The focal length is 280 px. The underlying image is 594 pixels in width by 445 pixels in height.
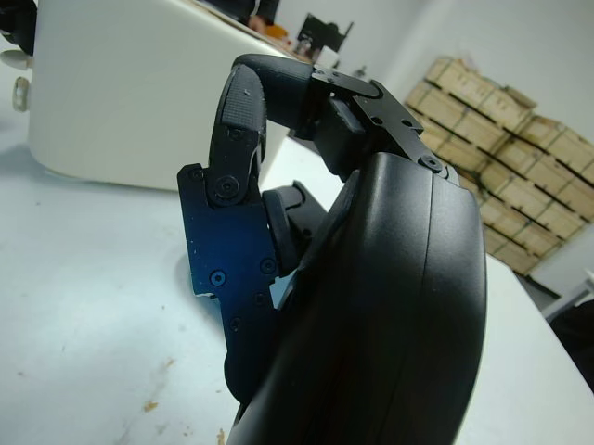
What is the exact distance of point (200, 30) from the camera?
0.219 m

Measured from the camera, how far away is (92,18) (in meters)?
0.186

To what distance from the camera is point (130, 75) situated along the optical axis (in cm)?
21.9

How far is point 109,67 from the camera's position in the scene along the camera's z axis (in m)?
0.209

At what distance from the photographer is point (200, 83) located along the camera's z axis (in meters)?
0.245

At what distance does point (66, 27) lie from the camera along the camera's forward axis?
183mm
